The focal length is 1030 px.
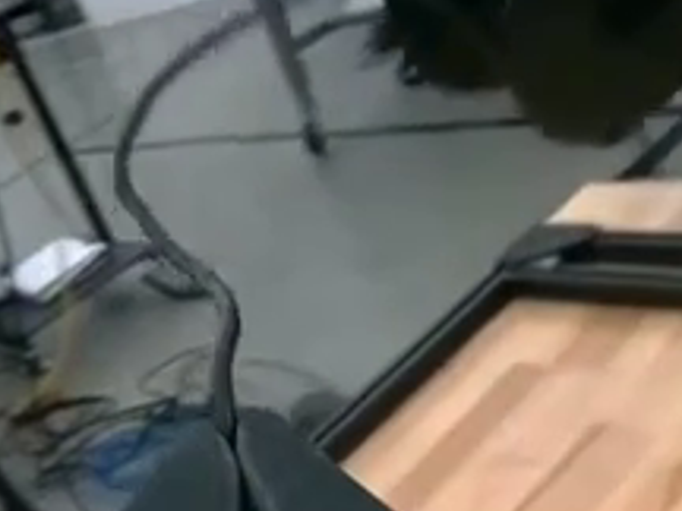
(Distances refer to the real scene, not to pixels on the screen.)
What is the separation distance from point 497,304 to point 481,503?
0.743ft

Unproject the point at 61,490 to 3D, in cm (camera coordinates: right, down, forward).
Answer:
(-63.2, 53.4, 223.7)

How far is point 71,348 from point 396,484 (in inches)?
94.53

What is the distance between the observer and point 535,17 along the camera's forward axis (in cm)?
19.0

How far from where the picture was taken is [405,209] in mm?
2996

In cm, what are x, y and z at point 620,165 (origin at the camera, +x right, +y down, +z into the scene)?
(68.8, -22.6, 277.8)

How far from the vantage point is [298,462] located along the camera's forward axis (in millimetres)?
90

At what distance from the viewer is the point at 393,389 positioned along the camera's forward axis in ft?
2.470

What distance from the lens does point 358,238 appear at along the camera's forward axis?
115.33 inches

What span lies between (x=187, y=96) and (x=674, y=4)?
4.916 meters

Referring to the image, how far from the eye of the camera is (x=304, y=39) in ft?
12.409

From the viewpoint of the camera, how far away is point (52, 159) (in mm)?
3275

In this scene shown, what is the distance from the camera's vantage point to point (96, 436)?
2.407m

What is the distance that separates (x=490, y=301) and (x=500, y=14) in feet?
2.112

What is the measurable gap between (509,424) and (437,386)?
8.2cm

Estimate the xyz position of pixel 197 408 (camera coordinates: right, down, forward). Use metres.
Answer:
(-0.340, 0.359, 2.374)

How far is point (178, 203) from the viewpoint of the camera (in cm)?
373.2

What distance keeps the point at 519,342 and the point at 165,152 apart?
3.774 metres
